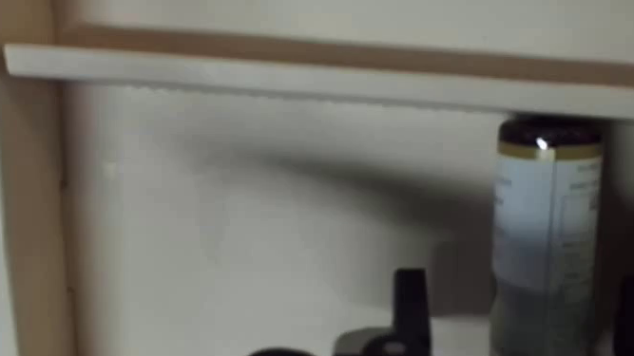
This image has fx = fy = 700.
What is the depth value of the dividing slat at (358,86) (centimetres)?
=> 16.4 centimetres
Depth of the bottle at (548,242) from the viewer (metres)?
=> 0.156 metres
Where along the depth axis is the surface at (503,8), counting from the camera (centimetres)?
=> 16.6 centimetres
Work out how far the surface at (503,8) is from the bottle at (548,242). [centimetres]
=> 5.7 centimetres
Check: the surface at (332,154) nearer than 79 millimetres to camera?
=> no
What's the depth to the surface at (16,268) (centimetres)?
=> 17.4 centimetres
